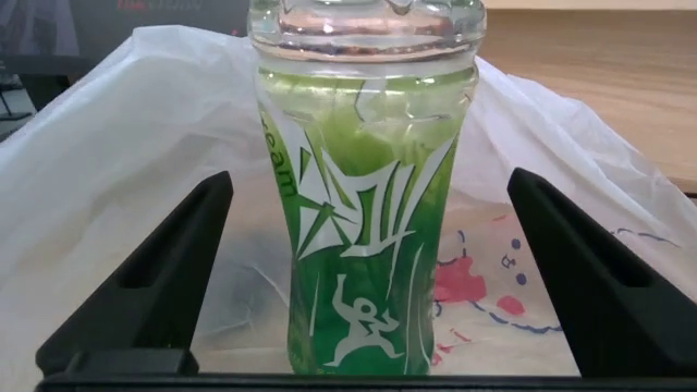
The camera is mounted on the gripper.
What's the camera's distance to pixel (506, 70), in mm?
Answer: 360mm
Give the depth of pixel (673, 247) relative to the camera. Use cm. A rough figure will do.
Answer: 17cm
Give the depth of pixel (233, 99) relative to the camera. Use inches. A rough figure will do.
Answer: 6in
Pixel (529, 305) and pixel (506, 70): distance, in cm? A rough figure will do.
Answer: 25cm
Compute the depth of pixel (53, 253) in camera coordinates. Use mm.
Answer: 108mm
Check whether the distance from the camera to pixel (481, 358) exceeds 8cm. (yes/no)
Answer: Yes
